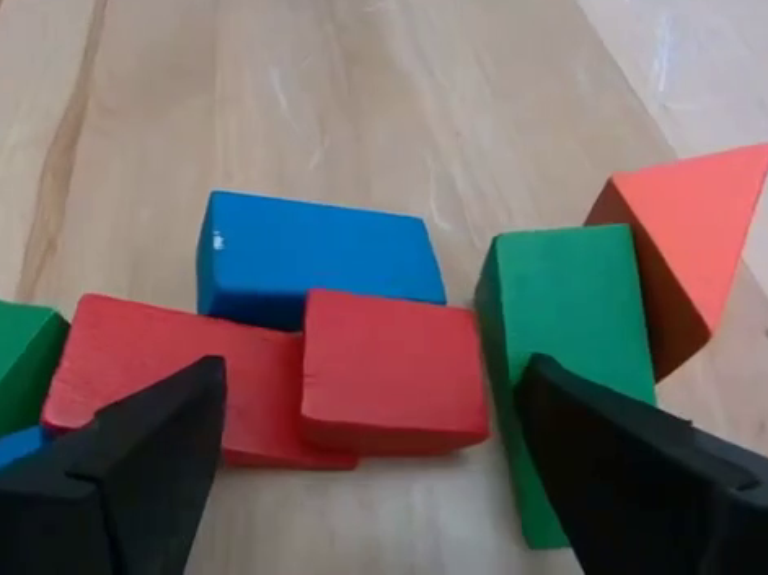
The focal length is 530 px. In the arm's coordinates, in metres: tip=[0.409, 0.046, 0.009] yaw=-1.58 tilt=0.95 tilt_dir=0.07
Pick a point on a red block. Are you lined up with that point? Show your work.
Red block: pixel (392, 372)
Where the gripper would land if lowered straight down: (378, 374)
Error right in the image ≈ 0.002 m
Error up in the image ≈ -0.001 m
Image right, in the arm's axes = (cos(yaw), sin(yaw)) = (cos(-1.58), sin(-1.58)) = (-0.009, -1.000)
Image up, in the arm's axes = (-sin(yaw), cos(yaw)) = (1.000, -0.009)
Move = error right * image right + error up * image up = 0.002 * (-0.009, -1.000) + (-0.001) * (1.000, -0.009) = (-0.001, -0.002) m
New position = tip + move = (0.409, 0.046) + (-0.001, -0.002) = (0.408, 0.044) m
Distance to move = sqrt((-0.001)^2 + (-0.002)^2) = 0.002 m
Lined up (within 0.02 m)? 0.002 < 0.02, so yes
